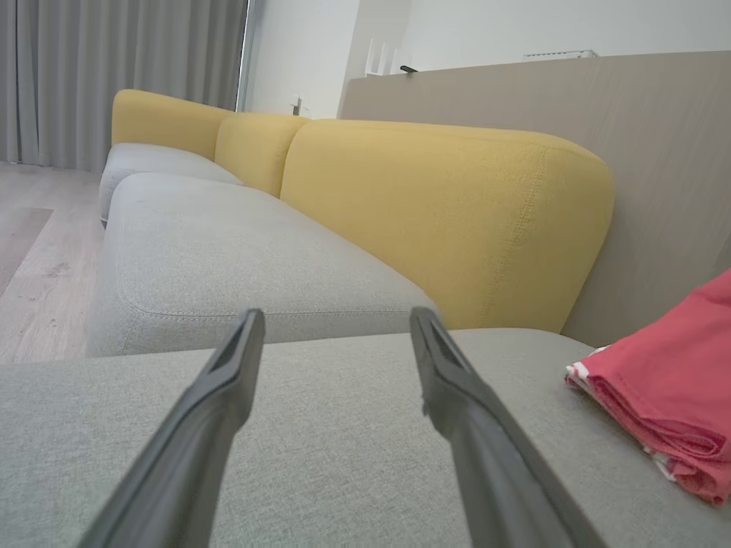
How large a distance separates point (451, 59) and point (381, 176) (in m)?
0.908

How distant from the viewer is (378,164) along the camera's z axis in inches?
39.34

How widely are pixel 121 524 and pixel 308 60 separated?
7.715 ft

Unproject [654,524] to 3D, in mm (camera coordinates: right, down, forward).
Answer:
(184, 160, 234)

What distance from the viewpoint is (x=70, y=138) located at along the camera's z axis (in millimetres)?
2607

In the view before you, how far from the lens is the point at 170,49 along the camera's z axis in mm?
2787

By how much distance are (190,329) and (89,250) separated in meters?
1.228

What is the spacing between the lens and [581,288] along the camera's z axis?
86.4 cm

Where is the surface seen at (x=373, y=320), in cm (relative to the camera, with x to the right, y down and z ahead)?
(1.2, 7.5, 59.4)

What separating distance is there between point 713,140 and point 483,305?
51.1 cm

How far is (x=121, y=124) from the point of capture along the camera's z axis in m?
2.175

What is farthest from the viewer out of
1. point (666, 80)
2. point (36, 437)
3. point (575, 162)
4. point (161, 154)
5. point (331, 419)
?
point (161, 154)

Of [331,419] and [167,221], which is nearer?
[331,419]

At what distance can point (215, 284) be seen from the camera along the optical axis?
496 millimetres

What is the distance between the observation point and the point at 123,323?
42.1 cm

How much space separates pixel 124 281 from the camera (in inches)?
18.73

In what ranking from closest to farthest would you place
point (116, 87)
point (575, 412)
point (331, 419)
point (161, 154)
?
point (331, 419) < point (575, 412) < point (161, 154) < point (116, 87)

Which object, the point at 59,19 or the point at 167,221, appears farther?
the point at 59,19

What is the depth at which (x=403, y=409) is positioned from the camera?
0.284 metres

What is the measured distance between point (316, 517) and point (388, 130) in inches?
39.06

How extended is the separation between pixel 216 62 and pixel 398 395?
3.495 meters

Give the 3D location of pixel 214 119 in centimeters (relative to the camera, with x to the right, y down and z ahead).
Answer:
(-97.2, -99.5, 235.0)

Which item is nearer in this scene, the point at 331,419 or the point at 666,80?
the point at 331,419
